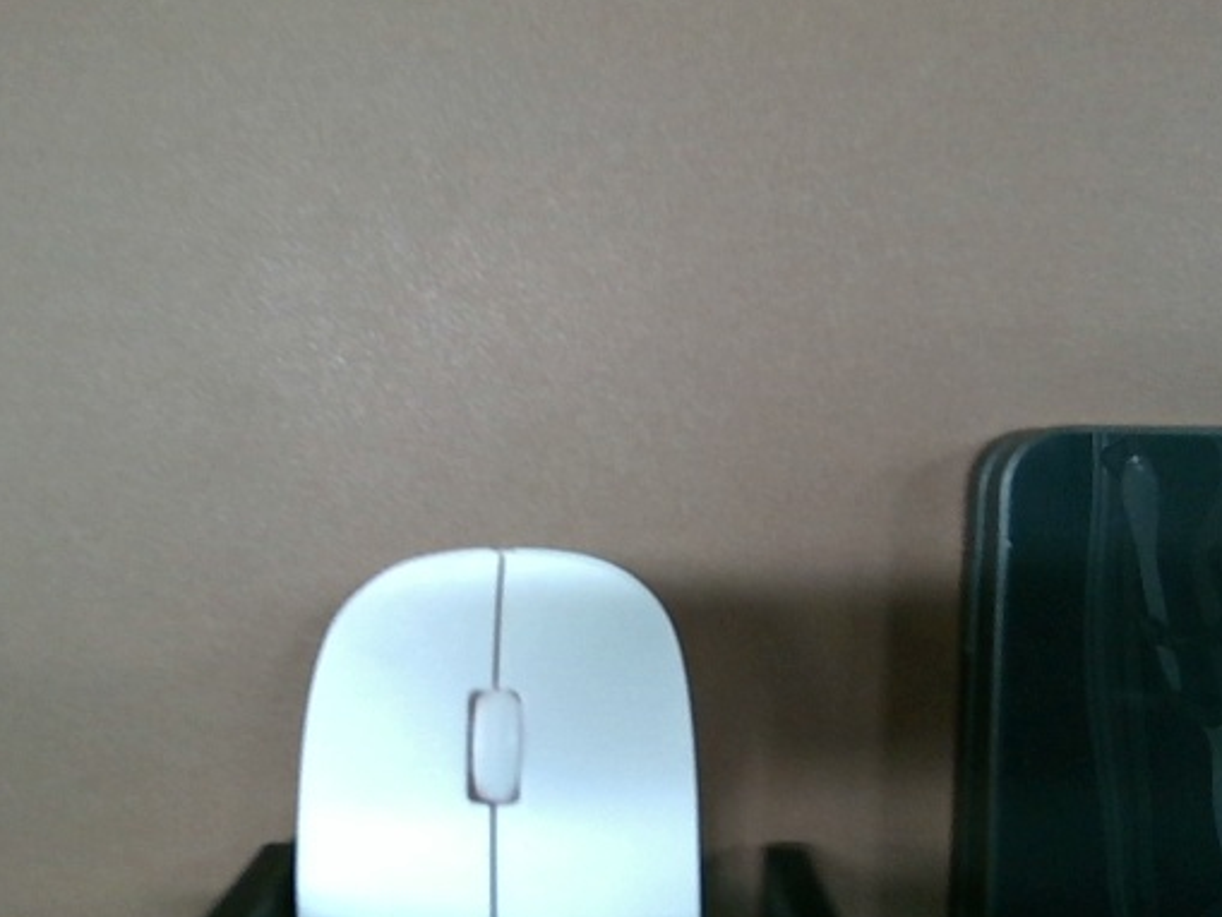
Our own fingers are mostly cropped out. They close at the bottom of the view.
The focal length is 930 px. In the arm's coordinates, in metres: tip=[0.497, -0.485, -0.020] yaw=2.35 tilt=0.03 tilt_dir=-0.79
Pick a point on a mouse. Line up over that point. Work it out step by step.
Mouse: pixel (495, 810)
Spot straight below the gripper: (534, 883)
Offset right in the image ≈ -0.002 m
Offset up in the image ≈ 0.025 m
Image right, in the arm's axes = (cos(yaw), sin(yaw)) = (cos(2.35), sin(2.35)) = (-0.703, 0.711)
Image up, in the arm's axes = (-sin(yaw), cos(yaw)) = (-0.711, -0.703)
Move = offset right * image right + offset up * image up = -0.002 * (-0.703, 0.711) + 0.025 * (-0.711, -0.703) = (-0.016, -0.019) m
New position = tip + move = (0.497, -0.485) + (-0.016, -0.019) = (0.481, -0.504) m
Distance to move = sqrt((-0.016)^2 + (-0.019)^2) = 0.025 m
Lined up before the move (within 0.02 m)? 0.025 >= 0.02, so no
